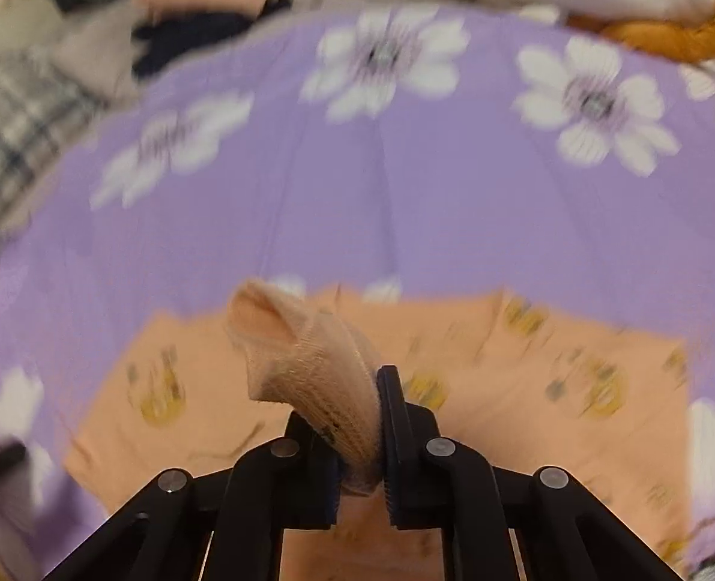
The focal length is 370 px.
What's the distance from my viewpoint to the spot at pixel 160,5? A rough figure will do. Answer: Somewhere near 18 in.
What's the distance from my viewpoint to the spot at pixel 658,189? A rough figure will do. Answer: Somewhere near 11 in.
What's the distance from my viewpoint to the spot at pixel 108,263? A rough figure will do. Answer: Somewhere near 13 in.
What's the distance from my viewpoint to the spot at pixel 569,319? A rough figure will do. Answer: Somewhere near 8 in.
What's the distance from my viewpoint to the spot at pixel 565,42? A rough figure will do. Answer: Somewhere near 15 in.
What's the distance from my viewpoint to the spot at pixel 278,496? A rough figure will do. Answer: Somewhere near 3 in.
